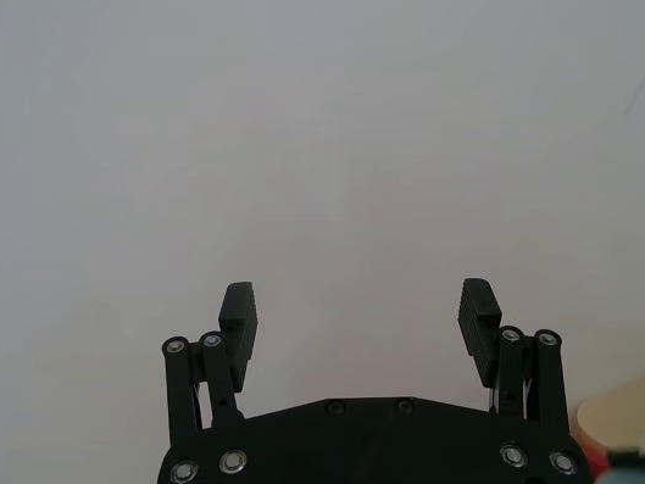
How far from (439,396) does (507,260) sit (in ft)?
0.453

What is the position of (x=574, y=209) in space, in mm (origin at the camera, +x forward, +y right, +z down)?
(457, 246, -32)

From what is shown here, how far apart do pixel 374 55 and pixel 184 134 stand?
0.516 ft

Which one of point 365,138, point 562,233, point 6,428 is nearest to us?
point 6,428

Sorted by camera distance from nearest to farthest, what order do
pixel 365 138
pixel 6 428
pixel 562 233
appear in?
pixel 6 428 → pixel 365 138 → pixel 562 233

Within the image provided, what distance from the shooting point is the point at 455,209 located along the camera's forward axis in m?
0.410

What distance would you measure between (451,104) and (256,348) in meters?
0.253

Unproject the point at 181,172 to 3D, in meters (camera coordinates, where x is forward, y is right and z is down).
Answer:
(0.335, -0.097, -0.048)

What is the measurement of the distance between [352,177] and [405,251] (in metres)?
0.076

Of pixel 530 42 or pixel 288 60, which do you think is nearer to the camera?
pixel 288 60

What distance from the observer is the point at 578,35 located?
434 millimetres

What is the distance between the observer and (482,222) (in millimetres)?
420

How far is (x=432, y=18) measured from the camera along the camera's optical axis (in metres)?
0.384

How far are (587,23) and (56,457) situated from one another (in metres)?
0.554

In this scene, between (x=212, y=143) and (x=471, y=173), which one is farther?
(x=471, y=173)

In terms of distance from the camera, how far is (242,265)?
351mm

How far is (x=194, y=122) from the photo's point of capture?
1.096ft

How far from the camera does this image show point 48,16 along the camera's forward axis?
0.300 m

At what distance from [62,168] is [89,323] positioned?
10.1cm

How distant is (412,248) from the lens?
398 millimetres

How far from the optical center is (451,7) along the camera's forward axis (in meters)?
0.388

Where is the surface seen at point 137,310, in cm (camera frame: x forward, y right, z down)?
(32.7, -12.5, 4.6)
